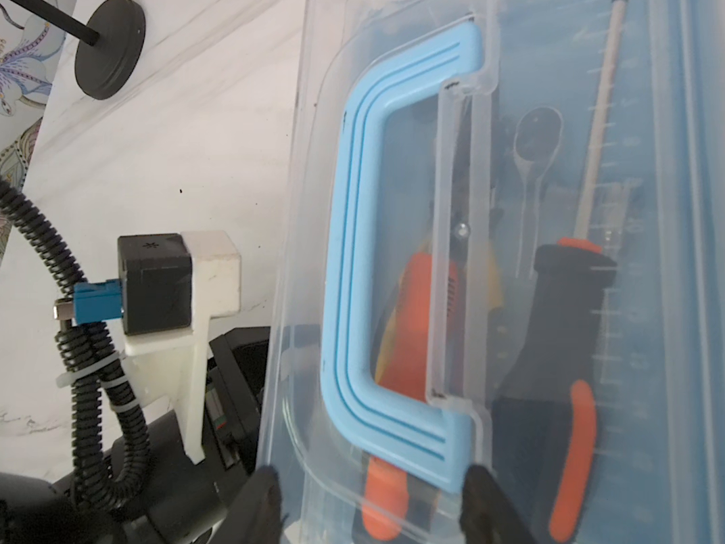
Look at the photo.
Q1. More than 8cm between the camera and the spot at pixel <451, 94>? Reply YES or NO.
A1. YES

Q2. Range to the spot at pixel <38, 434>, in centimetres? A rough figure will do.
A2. It's about 47cm away.

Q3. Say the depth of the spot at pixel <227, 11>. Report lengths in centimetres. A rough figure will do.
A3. Its depth is about 41cm.

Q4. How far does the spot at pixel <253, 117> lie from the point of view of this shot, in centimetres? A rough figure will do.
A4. 37cm or so.

